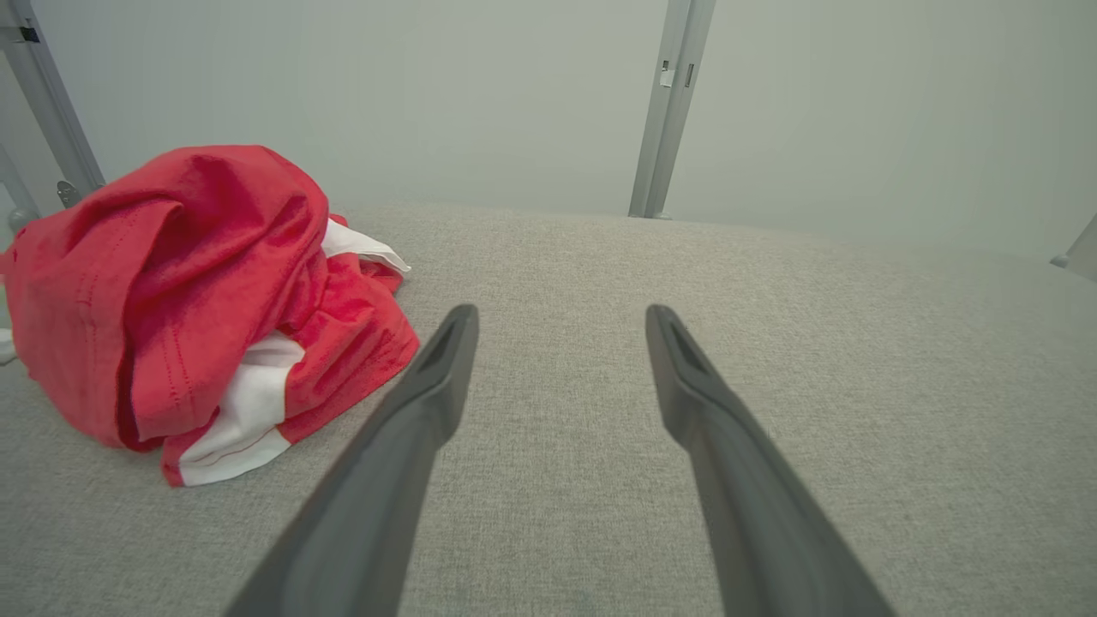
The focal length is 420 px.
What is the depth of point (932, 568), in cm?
18.0
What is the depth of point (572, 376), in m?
0.251
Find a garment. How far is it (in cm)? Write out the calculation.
Position in the image: (188, 290)
Opposite edges: (116, 180), (292, 444)
Size in pixels = √((292 - 116)² + (444 - 180)²) = 317 px
True size ≈ 13.6 cm
Distance from the camera = focal length × true size / size in pixels = 420 × 13.6 / 317 = 18.0 cm
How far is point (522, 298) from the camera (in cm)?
30.8
